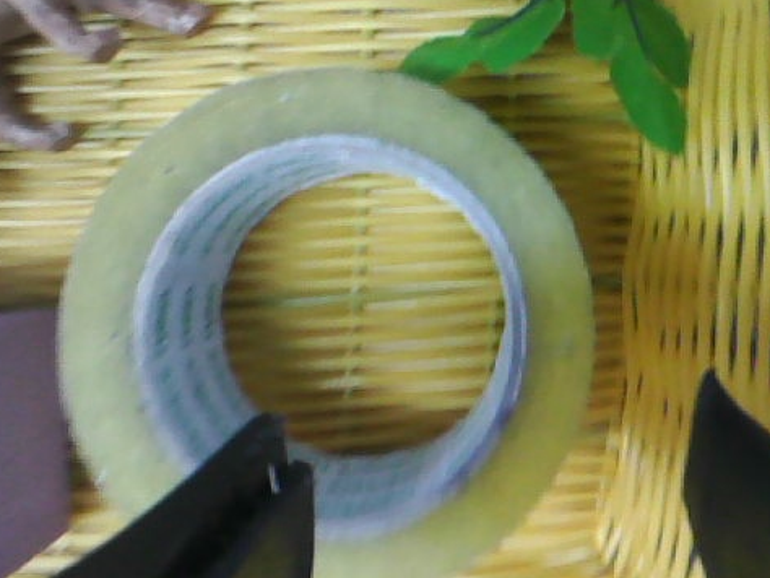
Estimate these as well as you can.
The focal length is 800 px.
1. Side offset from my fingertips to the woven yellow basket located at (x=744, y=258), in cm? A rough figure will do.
5 centimetres to the right
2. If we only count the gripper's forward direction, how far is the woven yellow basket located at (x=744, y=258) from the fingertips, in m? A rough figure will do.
0.07 metres
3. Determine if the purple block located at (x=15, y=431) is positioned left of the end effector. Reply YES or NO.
YES
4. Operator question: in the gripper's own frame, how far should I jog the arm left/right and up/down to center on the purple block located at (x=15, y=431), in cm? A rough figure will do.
12 centimetres to the left / 4 centimetres down
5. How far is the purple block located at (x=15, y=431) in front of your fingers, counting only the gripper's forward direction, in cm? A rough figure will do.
7 centimetres
